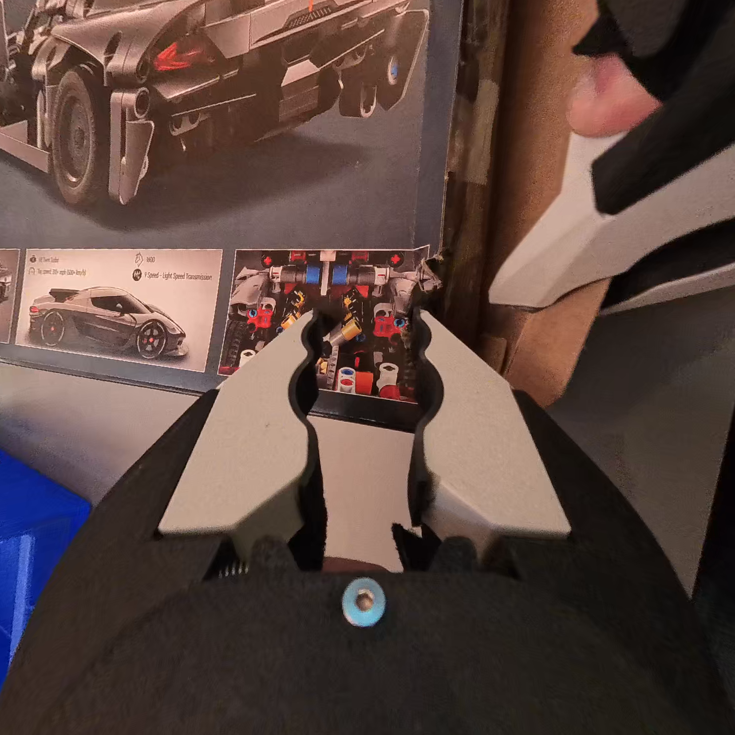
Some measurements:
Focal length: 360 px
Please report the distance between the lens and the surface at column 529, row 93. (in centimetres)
Looks like 15.4 cm.
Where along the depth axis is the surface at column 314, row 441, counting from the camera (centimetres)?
Approximately 8.0 cm.
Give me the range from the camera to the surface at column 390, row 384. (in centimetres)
That's 13.9 cm.
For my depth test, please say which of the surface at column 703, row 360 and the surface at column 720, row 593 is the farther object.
The surface at column 720, row 593 is more distant.
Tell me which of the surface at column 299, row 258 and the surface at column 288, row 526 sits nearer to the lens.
Looks like the surface at column 288, row 526.
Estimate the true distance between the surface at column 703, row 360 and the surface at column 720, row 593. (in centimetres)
Best guess: 13.0 cm.
